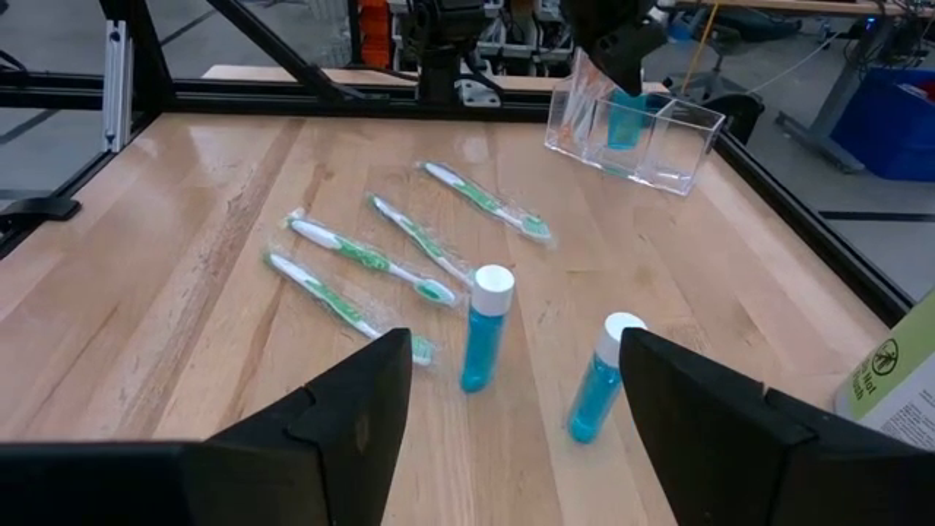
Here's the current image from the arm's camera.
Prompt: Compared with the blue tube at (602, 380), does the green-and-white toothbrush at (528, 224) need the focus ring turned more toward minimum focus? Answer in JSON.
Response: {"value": "no"}

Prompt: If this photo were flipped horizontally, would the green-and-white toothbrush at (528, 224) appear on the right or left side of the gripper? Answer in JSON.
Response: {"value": "left"}

